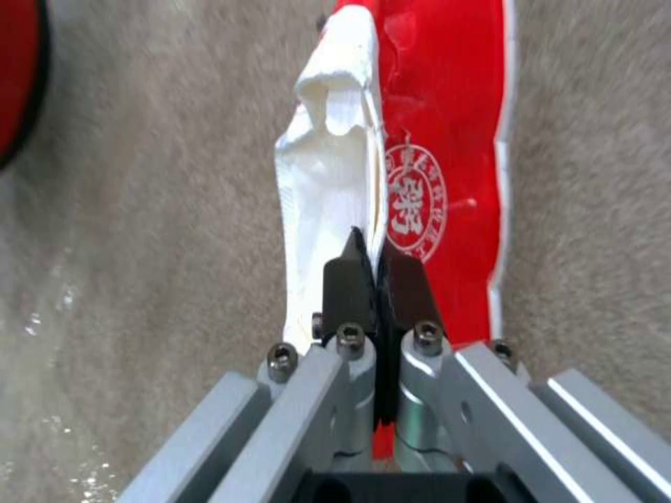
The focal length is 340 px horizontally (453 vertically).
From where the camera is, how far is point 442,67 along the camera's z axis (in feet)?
0.528

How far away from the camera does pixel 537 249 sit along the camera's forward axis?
0.178 m

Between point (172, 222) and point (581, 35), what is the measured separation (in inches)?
11.02

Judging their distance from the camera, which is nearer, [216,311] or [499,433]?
[499,433]

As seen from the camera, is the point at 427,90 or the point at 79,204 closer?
the point at 427,90

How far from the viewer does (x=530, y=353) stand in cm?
17.4

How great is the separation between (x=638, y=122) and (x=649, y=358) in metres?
0.086

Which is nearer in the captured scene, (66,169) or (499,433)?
(499,433)

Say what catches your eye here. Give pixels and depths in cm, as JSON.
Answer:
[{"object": "flattened red-and-white wrapper", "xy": [434, 139], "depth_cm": 16.3}]

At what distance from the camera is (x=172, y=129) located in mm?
273

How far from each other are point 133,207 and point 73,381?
121 millimetres

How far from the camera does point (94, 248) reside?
29.1 centimetres

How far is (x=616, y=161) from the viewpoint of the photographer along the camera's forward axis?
0.555 ft

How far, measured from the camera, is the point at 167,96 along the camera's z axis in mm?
277

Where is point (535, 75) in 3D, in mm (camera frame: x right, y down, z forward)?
(109, -73, 185)

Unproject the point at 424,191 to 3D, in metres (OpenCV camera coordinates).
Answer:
(0.042, -0.022, 0.164)

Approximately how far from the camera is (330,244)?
0.151 meters

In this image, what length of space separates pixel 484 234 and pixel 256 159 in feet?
0.514
